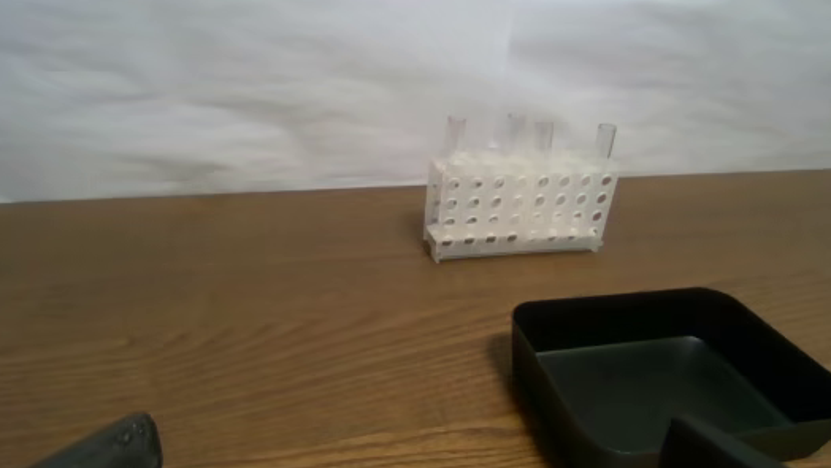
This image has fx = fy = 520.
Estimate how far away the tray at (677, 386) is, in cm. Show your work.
Physical size ~ 18.7 cm
Edges: (532, 403), (818, 362)
Size in the image = sqrt((818 - 532)**2 + (403 - 362)**2) = 289 px
Depth = focal length * physical size / size in the image = 520 * 18.7 / 289 = 33.6 cm
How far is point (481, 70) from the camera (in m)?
0.602
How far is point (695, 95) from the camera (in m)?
0.687
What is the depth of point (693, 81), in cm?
67.6
